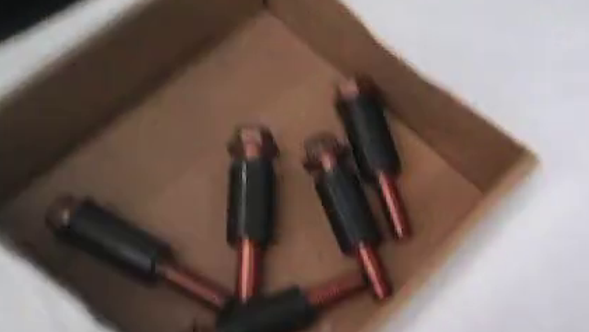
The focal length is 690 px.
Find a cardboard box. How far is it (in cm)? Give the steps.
Pixel: (125, 125)
Opposite edges: (99, 316), (355, 18)
Size in pixels = √((355 - 99)² + (316 - 18)²) = 393 px
Real size ≈ 17.8 cm
Depth = focal length · real size / size in pixels = 690 · 17.8 / 393 = 31.3 cm
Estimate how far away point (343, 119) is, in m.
0.335
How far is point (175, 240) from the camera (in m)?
0.314
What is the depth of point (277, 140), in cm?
33.9
